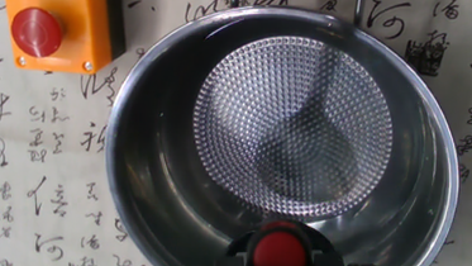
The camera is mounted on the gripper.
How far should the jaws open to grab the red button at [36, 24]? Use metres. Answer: 0.040
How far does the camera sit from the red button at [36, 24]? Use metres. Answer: 0.446
